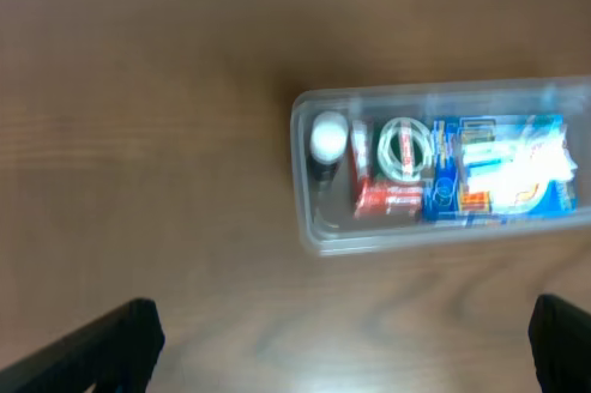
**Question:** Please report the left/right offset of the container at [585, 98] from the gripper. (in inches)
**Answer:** Right: 9.9 inches

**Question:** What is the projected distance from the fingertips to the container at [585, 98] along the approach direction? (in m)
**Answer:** ~0.316 metres

